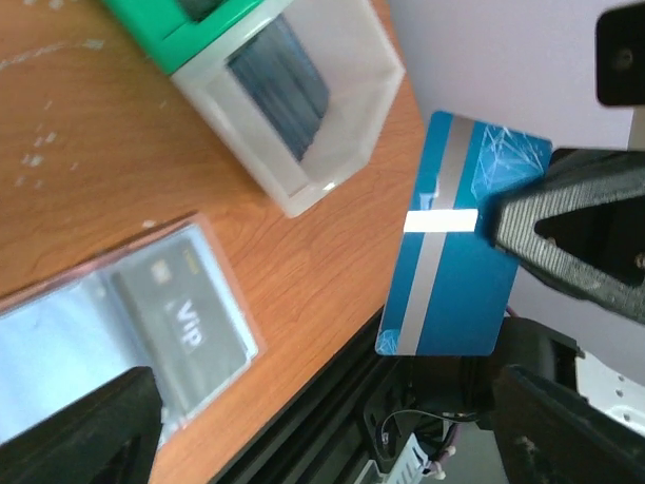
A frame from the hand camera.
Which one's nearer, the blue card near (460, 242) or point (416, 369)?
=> the blue card near (460, 242)
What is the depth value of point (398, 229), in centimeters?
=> 47.8 centimeters
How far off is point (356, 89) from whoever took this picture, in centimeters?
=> 37.7 centimeters
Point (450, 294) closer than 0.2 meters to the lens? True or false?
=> true
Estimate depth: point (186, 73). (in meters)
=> 0.233 meters
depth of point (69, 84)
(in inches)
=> 8.5 inches
